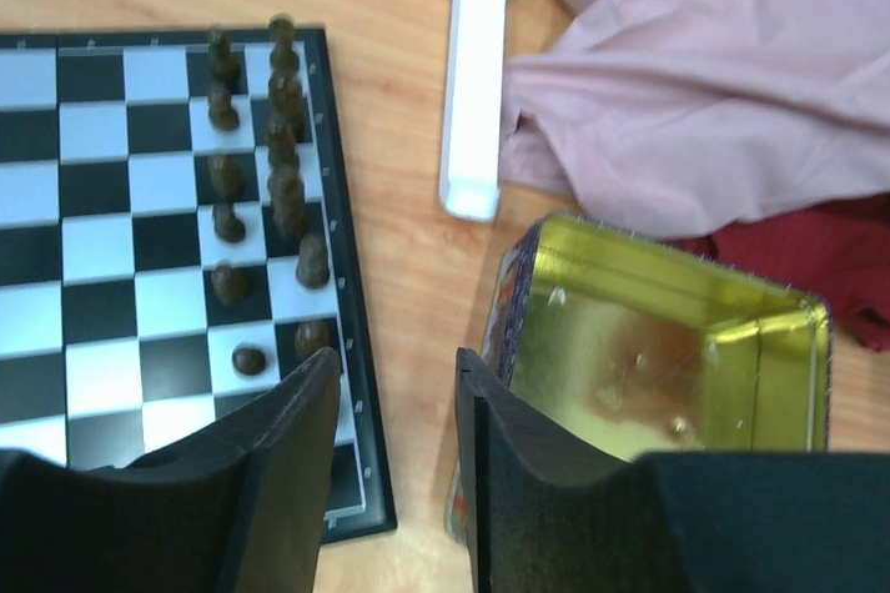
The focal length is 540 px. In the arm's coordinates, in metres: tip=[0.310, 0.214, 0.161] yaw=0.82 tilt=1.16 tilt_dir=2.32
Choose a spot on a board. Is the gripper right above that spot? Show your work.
Board: at (68, 333)
Spot straight below the gripper: (364, 402)
Gap right in the image ≈ -0.139 m
Gap up in the image ≈ 0.027 m
Image right, in the arm's axes = (cos(yaw), sin(yaw)) = (cos(0.82), sin(0.82)) = (0.682, 0.731)
Image up, in the arm's axes = (-sin(yaw), cos(yaw)) = (-0.731, 0.682)
Move = gap right × image right + gap up × image up = -0.139 × (0.682, 0.731) + 0.027 × (-0.731, 0.682) = (-0.115, -0.083) m
Target = tip + move = (0.310, 0.214) + (-0.115, -0.083) = (0.195, 0.131) m
Length of the move = √((-0.115)² + (-0.083)²) = 0.142 m
Lined up (within 0.02 m)? 0.142 ≥ 0.02, so no
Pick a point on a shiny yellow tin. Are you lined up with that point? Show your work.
Shiny yellow tin: at (659, 348)
Spot straight below the gripper: (364, 402)
Gap right in the image ≈ 0.174 m
Gap up in the image ≈ 0.035 m
Image right, in the arm's axes = (cos(yaw), sin(yaw)) = (cos(0.82), sin(0.82)) = (0.682, 0.731)
Image up, in the arm's axes = (-sin(yaw), cos(yaw)) = (-0.731, 0.682)
Move = gap right × image right + gap up × image up = 0.174 × (0.682, 0.731) + 0.035 × (-0.731, 0.682) = (0.093, 0.151) m
Target = tip + move = (0.310, 0.214) + (0.093, 0.151) = (0.403, 0.365) m
Length of the move = √(0.093² + 0.151²) = 0.177 m
Lined up (within 0.02 m)? 0.177 ≥ 0.02, so no
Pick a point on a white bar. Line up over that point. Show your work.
White bar: at (468, 189)
Spot straight below the gripper: (364, 402)
Gap right in the image ≈ 0.051 m
Gap up in the image ≈ 0.112 m
Image right, in the arm's axes = (cos(yaw), sin(yaw)) = (cos(0.82), sin(0.82)) = (0.682, 0.731)
Image up, in the arm's axes = (-sin(yaw), cos(yaw)) = (-0.731, 0.682)
Move = gap right × image right + gap up × image up = 0.051 × (0.682, 0.731) + 0.112 × (-0.731, 0.682) = (-0.047, 0.114) m
Target = tip + move = (0.310, 0.214) + (-0.047, 0.114) = (0.263, 0.328) m
Length of the move = √((-0.047)² + 0.114²) = 0.123 m
Lined up to begin with (within 0.02 m)? 0.123 ≥ 0.02, so no
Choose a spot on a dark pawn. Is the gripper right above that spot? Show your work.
Dark pawn: at (311, 271)
Spot straight below the gripper: (364, 402)
Gap right in the image ≈ -0.029 m
Gap up in the image ≈ 0.060 m
Image right, in the arm's axes = (cos(yaw), sin(yaw)) = (cos(0.82), sin(0.82)) = (0.682, 0.731)
Image up, in the arm's axes = (-sin(yaw), cos(yaw)) = (-0.731, 0.682)
Move = gap right × image right + gap up × image up = -0.029 × (0.682, 0.731) + 0.060 × (-0.731, 0.682) = (-0.064, 0.020) m
Target = tip + move = (0.310, 0.214) + (-0.064, 0.020) = (0.246, 0.234) m
Length of the move = √((-0.064)² + 0.020²) = 0.067 m
Lined up (within 0.02 m)? 0.067 ≥ 0.02, so no
